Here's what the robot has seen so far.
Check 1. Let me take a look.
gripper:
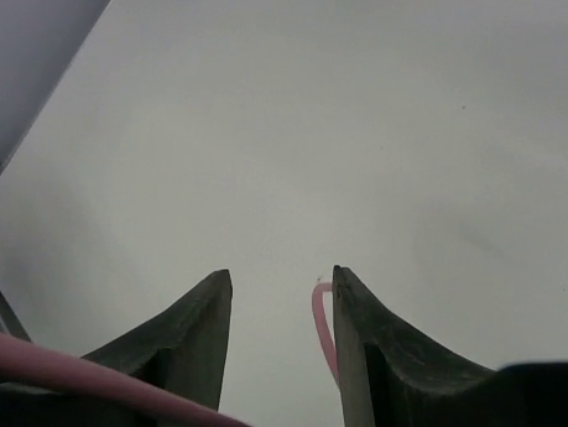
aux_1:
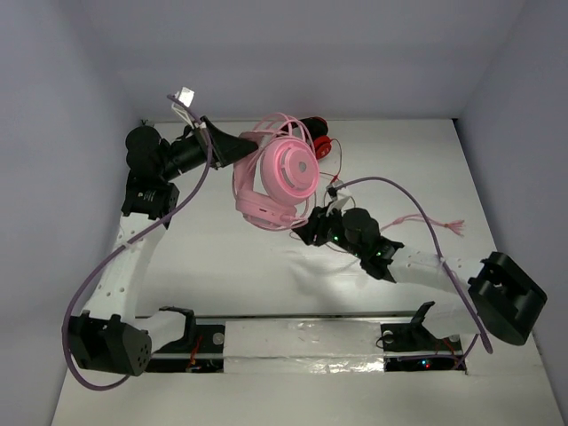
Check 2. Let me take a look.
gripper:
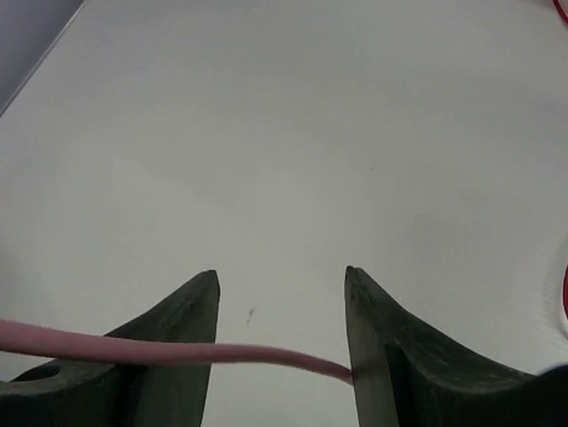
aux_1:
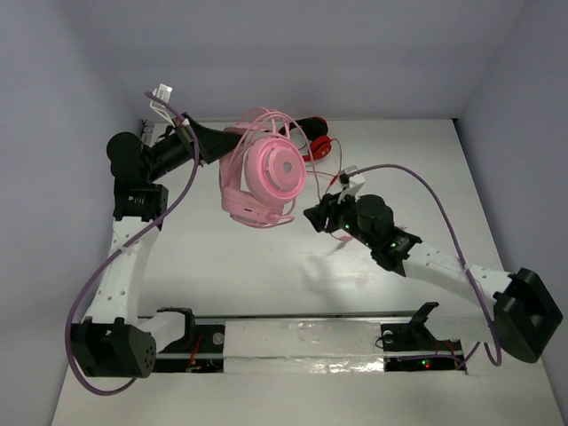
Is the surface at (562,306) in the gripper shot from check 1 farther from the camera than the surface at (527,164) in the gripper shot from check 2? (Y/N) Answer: N.
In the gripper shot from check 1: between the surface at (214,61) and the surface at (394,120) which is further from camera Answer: surface at (214,61)
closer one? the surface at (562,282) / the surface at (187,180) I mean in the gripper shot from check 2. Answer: surface at (562,282)
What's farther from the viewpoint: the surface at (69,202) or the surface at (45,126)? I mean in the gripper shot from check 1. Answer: surface at (45,126)
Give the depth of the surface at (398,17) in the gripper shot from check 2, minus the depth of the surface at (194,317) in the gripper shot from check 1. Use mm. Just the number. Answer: 294
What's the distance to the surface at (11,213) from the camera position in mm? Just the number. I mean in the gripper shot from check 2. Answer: 503
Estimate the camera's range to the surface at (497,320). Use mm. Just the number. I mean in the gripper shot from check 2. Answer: 280
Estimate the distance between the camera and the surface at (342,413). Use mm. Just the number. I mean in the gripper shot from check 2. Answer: 296
